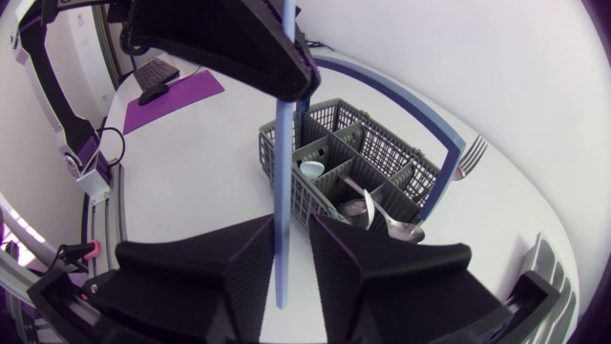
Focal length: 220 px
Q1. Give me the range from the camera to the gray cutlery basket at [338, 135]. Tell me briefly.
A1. Approximately 11.7 inches.

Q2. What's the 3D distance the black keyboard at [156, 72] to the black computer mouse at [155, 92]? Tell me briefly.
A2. Somewhere around 11.5 inches.

